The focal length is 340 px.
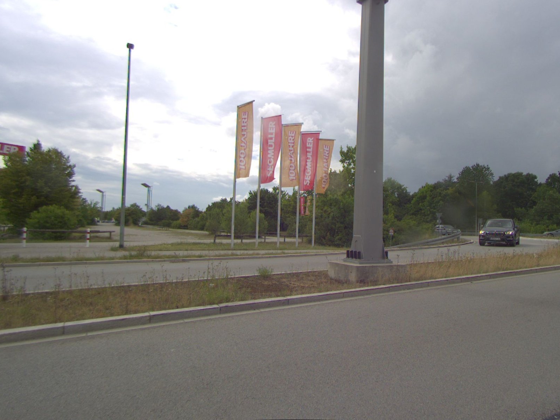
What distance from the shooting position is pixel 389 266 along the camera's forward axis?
749cm

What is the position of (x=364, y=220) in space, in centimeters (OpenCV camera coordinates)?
(191, 22, 765)

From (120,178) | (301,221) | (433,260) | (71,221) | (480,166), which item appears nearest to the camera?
(433,260)

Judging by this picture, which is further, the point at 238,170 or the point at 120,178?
the point at 238,170

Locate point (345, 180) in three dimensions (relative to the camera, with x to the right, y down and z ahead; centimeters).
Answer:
(628, -270, 3263)

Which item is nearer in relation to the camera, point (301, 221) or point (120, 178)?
point (120, 178)

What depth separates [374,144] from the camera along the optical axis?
783 centimetres

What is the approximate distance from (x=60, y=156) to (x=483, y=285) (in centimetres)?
3857

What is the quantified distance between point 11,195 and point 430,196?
68619 mm

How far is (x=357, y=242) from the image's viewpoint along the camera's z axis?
757cm

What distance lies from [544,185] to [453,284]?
69.9 meters

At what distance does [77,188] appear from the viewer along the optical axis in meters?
37.0

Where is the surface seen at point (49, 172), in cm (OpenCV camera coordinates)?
(-2164, -335, 3355)

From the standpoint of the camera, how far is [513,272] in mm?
8433

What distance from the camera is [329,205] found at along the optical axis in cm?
3591

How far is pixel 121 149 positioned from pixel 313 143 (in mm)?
13305

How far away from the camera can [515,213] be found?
69646mm

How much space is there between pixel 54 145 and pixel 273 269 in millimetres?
36967

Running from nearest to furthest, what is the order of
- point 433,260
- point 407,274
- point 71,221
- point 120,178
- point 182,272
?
point 407,274 < point 182,272 < point 433,260 < point 120,178 < point 71,221

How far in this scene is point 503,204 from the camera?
7143 centimetres

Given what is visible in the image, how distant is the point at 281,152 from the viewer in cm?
2307

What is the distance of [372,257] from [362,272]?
643 millimetres

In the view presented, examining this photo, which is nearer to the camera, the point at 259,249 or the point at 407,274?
the point at 407,274
